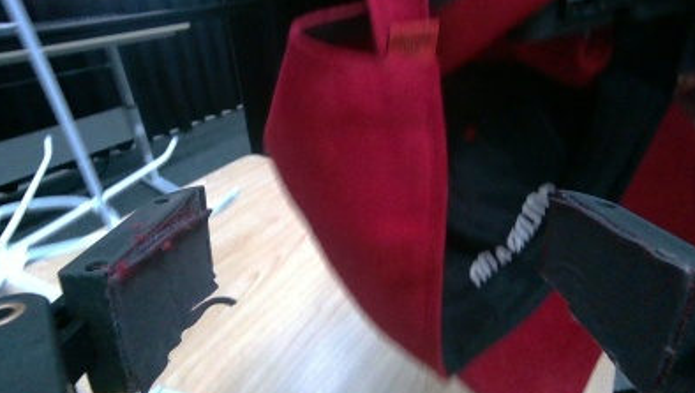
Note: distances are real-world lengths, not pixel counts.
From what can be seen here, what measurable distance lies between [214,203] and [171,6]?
1.91 metres

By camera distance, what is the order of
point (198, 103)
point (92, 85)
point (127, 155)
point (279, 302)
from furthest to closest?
point (198, 103) > point (127, 155) > point (92, 85) > point (279, 302)

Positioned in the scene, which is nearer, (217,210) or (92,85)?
(217,210)

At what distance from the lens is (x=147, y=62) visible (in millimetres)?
2058

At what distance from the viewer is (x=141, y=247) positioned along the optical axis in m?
0.07

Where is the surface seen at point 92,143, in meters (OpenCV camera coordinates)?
(-1.081, -0.225, 1.582)

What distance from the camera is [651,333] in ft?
0.22

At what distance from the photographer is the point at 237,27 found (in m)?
1.41

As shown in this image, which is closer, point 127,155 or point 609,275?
point 609,275

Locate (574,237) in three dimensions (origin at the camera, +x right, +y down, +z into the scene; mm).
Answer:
(51, 9, 87)

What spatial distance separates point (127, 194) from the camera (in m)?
1.77

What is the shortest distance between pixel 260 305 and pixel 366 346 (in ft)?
0.39

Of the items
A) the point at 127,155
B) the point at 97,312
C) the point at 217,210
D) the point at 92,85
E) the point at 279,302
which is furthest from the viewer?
the point at 127,155

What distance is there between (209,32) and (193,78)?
0.29 meters

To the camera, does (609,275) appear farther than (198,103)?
No

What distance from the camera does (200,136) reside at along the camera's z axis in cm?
233.2

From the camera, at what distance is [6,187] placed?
1.71 meters

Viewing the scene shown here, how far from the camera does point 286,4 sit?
138.2 centimetres

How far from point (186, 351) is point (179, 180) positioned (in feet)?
5.45

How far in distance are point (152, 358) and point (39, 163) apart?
181.9 centimetres

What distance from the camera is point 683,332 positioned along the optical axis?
2.46 inches

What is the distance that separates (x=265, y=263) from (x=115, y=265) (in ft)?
1.33

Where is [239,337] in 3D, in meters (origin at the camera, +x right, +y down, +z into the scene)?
(-0.105, 0.136, 0.366)
